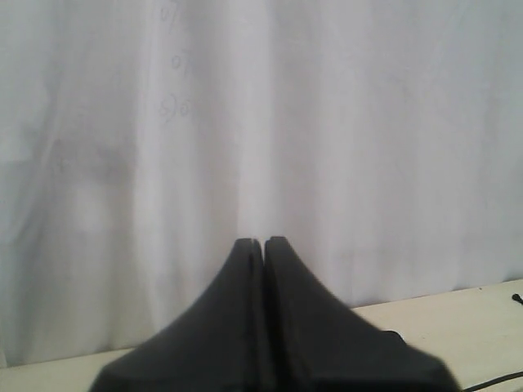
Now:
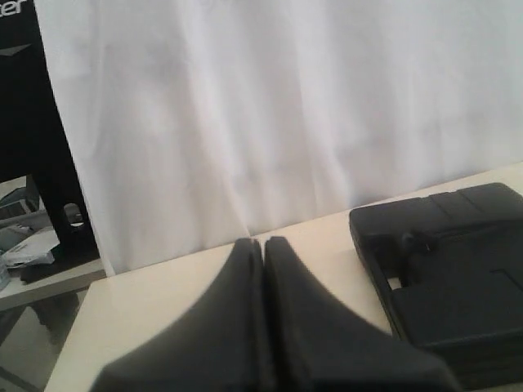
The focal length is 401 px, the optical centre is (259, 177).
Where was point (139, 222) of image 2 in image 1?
[46, 314]
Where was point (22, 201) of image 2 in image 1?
out of view
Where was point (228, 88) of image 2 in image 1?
[170, 196]
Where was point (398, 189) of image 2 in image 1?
hidden
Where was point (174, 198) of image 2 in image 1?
[91, 293]
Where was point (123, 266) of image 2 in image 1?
[18, 358]
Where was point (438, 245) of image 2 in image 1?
out of view
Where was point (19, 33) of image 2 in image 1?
out of view
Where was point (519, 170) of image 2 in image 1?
[414, 304]
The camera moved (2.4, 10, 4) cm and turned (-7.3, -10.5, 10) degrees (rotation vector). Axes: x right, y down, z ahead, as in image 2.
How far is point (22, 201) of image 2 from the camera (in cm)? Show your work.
Match in image 1: out of view, so can't triangulate
Depth ≈ 134.9 cm
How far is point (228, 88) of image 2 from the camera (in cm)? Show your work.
Match in image 1: (170, 196)
Lens distortion: small
Corrected for the turn = (170, 196) rotated by (7.3, 10.5, -10) degrees = (245, 154)
Parallax in y = 154 - 88 = 66 px
Pixels from centre = 154 - 177 = -23 px
Depth = (focal length * move down - pixels from centre * move ahead) / parallax = (401 * 10 - (-23) * 4) / 66 = (4010 - (-92)) / 66 = 4102 / 66 = 62.2 cm
